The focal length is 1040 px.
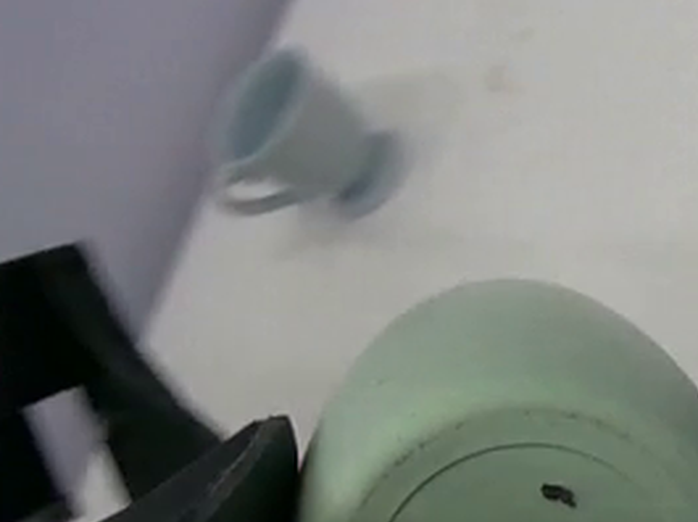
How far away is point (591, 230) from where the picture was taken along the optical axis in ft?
1.763

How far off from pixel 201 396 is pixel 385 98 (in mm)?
246

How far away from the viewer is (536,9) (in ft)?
2.140

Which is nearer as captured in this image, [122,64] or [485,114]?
[485,114]

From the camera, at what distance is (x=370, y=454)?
119 mm

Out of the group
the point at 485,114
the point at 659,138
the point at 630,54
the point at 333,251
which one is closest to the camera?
the point at 659,138

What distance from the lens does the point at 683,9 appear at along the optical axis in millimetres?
553

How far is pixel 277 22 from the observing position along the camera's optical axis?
0.934 m

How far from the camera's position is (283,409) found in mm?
674

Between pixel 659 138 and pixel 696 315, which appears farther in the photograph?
pixel 659 138

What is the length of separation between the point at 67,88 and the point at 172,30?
0.103 meters

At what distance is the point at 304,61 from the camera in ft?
2.153

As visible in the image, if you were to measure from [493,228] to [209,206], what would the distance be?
1.088 ft

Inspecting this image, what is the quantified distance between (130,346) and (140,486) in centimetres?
5.0

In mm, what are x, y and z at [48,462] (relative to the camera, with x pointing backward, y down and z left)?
(-373, 69, 101)

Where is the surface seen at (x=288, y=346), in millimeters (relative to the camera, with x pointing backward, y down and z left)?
(-701, 57, 38)

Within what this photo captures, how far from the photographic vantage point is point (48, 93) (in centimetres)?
85.0

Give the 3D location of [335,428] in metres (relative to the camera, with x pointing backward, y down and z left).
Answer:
(-0.130, 0.021, 0.001)

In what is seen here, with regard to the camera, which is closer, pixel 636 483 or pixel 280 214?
pixel 636 483

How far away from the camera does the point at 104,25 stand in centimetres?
87.0

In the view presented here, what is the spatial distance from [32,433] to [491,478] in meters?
0.286

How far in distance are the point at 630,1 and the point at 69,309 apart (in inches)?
14.70

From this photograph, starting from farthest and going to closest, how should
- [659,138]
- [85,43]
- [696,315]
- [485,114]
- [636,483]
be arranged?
[85,43] > [485,114] > [659,138] > [696,315] > [636,483]
